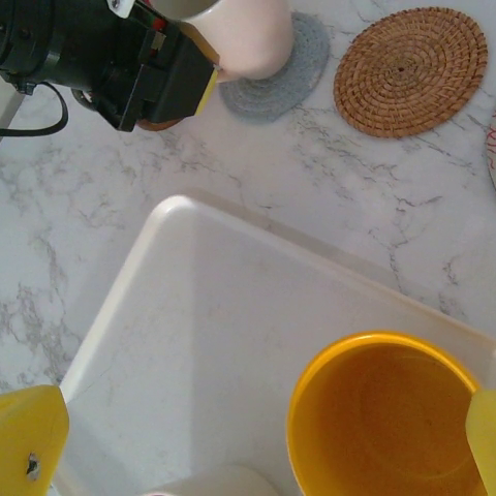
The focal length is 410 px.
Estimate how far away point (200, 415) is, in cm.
30.3
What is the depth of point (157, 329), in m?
0.34
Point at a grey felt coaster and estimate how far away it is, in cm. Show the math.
Pixel: (260, 100)
Endpoints: (237, 115), (325, 30)
Size in pixels = √((325 − 237)² + (115 − 30)²) = 122 px
Real size ≈ 10.2 cm
Depth = focal length × real size / size in pixels = 410 × 10.2 / 122 = 34.3 cm
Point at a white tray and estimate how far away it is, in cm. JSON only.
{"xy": [217, 312], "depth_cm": 32.0}
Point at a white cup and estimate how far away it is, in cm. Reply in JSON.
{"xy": [249, 33], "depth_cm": 28.0}
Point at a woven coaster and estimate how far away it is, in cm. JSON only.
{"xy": [412, 69], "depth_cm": 29.5}
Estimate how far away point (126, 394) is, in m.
0.34
